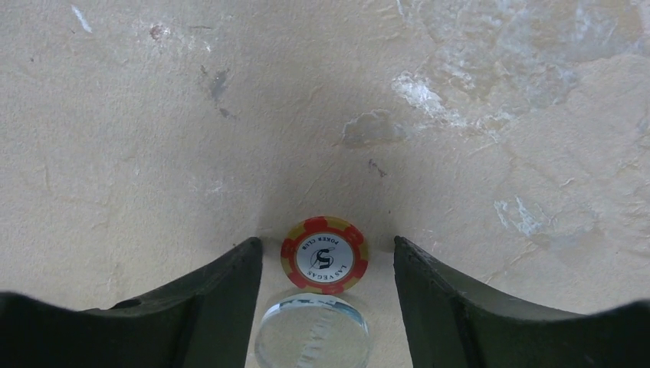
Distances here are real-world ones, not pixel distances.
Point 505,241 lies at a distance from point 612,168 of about 0.05 metres.
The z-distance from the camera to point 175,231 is 0.15 metres.
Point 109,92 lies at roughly 0.13 metres from the camera.
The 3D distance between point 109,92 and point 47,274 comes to 0.10 metres.
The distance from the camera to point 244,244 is 0.13 metres.
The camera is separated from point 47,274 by 0.16 metres.
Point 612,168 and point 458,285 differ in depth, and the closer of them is point 458,285.
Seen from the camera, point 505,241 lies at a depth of 0.15 metres.
